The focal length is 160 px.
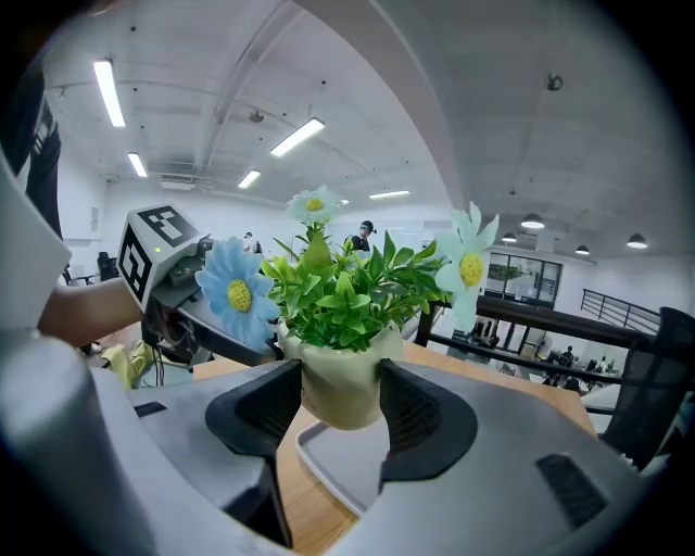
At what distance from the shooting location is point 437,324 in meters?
2.256

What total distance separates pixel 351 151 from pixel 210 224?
178.89 inches

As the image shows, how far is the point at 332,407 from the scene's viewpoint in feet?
0.344

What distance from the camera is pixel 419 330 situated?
0.760 m

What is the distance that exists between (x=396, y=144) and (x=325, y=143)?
5.348 feet

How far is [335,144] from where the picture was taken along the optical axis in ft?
10.517

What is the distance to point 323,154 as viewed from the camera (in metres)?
3.632

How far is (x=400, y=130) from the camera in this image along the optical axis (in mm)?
2498

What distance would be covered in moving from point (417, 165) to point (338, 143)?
2.125 m

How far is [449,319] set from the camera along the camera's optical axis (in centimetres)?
267.5

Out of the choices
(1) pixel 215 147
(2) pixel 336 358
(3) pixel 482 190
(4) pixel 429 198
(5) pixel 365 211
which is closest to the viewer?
(2) pixel 336 358

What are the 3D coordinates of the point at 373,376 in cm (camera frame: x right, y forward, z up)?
(2.1, 10.3, -6.7)

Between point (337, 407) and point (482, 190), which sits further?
point (482, 190)

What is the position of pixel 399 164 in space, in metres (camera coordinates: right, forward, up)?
(1.494, 3.752, 3.090)

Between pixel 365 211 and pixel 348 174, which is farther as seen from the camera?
pixel 365 211

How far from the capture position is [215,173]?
377.9 cm

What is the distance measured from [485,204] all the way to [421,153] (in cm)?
299.0
